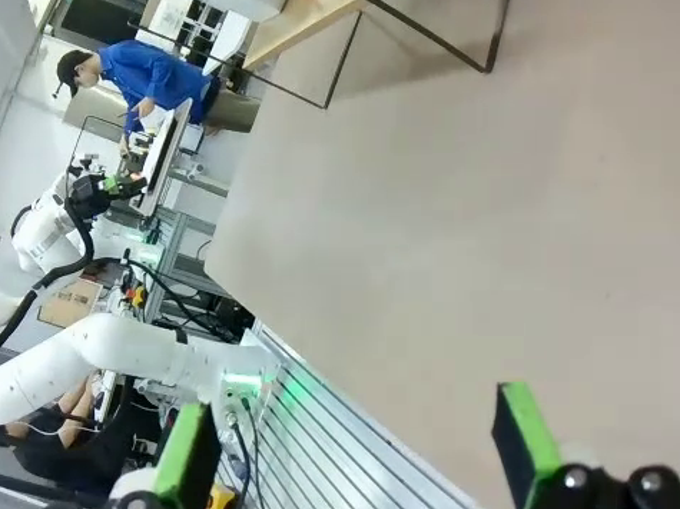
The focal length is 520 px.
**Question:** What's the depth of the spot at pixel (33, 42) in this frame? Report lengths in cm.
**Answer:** 431.5 cm

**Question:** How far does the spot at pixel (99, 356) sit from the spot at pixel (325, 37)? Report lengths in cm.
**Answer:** 73.5 cm

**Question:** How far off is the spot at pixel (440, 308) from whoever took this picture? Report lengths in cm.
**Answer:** 48.1 cm

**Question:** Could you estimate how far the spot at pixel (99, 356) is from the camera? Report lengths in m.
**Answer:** 0.875 m

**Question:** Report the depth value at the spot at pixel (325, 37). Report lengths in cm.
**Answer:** 93.5 cm

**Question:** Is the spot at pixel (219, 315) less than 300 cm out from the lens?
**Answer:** yes

